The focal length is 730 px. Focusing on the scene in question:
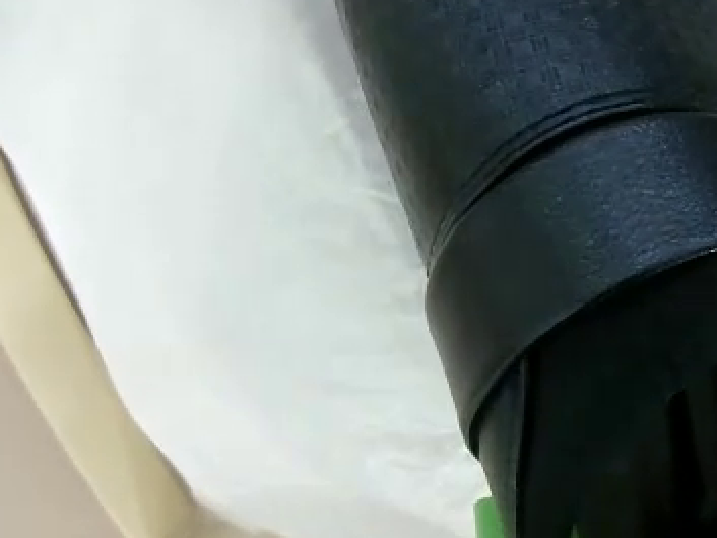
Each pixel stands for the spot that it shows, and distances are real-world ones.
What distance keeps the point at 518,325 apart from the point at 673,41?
0.164 ft

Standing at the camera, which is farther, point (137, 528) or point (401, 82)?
point (137, 528)

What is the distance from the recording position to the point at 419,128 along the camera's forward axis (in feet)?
0.381

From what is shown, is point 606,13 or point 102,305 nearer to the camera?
point 606,13

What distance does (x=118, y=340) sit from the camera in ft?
1.121

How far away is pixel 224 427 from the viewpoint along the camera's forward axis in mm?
331

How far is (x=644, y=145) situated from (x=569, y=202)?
0.013m

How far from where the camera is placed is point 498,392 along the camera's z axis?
98mm

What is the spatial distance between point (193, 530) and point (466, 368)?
349 millimetres

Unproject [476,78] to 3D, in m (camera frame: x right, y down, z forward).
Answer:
(0.017, -0.029, 0.107)

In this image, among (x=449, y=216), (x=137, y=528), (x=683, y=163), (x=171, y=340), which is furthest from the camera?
(x=137, y=528)

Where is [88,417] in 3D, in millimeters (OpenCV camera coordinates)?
(-148, 77, 375)

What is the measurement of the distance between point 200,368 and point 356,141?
5.65 inches

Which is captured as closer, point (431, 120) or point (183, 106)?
point (431, 120)

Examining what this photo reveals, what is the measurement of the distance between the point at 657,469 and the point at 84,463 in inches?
13.23

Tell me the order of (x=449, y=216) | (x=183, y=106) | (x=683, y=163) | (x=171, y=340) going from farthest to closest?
(x=171, y=340) → (x=183, y=106) → (x=449, y=216) → (x=683, y=163)

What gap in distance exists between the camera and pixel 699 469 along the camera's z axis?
122mm

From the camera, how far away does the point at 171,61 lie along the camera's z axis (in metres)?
0.240

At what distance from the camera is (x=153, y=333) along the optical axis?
0.324m

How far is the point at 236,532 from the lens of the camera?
1.291 feet

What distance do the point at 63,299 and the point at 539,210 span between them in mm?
319

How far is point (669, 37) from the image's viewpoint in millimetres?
100

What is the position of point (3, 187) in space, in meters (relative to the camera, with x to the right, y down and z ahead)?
(-0.183, -0.043, 0.347)
